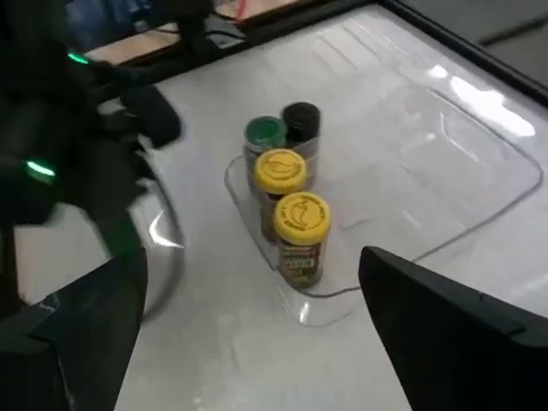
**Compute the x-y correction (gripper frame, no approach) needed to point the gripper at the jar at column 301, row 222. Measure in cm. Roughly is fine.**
The gripper should go 5 cm to the right and 7 cm down.

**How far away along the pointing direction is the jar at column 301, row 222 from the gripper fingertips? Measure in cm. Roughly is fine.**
20 cm forward.

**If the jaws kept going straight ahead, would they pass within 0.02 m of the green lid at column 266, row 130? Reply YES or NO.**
NO

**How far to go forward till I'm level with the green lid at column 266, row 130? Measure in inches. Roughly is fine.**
Close to 12 in.

